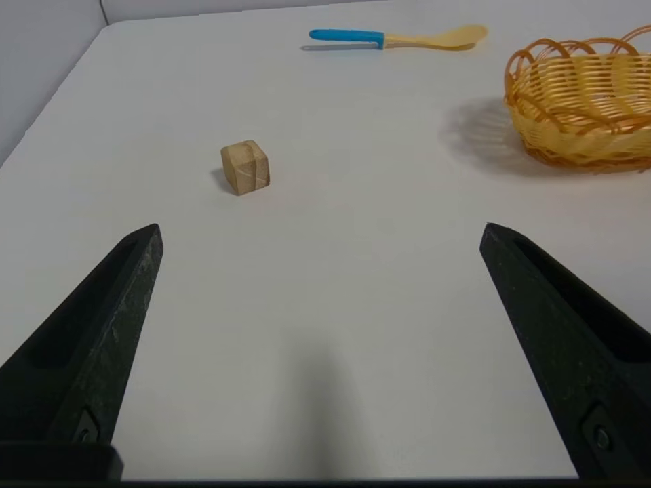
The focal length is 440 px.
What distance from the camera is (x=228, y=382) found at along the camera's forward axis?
210 millimetres

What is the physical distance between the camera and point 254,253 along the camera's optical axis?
267 mm

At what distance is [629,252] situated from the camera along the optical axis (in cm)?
26.5

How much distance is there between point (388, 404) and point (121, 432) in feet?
0.41

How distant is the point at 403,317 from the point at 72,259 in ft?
0.68

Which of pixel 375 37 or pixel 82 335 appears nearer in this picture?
pixel 82 335

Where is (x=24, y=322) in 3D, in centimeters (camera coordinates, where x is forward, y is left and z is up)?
(23.3, 17.2, -4.5)

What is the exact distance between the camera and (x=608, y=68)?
352mm

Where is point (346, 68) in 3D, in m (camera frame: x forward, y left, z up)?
(0.435, -0.019, 0.174)

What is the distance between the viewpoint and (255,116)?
0.38m

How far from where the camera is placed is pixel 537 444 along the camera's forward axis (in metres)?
0.19

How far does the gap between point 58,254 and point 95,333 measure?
233 mm

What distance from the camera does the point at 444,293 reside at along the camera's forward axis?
0.24 metres

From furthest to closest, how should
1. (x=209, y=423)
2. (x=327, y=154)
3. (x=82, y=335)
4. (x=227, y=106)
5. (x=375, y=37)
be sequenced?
(x=375, y=37)
(x=227, y=106)
(x=327, y=154)
(x=209, y=423)
(x=82, y=335)

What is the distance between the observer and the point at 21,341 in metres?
0.23

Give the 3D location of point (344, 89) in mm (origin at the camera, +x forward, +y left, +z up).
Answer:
(406, -16, 142)

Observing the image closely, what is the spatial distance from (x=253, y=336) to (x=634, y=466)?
17.6cm

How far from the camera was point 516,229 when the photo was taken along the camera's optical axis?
0.912 ft

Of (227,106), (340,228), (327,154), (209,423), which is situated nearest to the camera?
(209,423)

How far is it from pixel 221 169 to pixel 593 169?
0.26 m

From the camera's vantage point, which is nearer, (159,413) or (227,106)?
(159,413)
